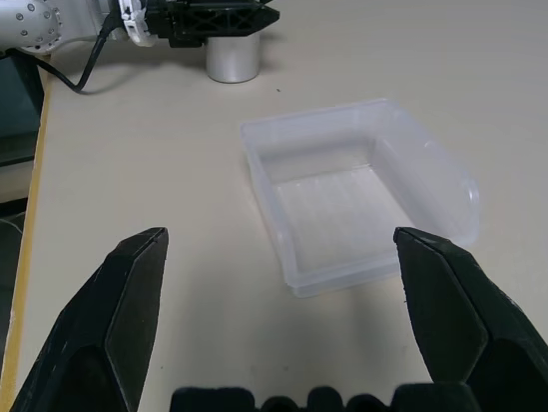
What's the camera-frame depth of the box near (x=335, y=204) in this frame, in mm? 247 mm
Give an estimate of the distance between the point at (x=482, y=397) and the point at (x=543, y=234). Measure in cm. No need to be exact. 18 cm
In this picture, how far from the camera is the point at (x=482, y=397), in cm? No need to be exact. 8 cm
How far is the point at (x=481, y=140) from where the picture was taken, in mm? 298 mm
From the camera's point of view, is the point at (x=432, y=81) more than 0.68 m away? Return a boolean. false
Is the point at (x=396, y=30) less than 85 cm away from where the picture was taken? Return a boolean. true
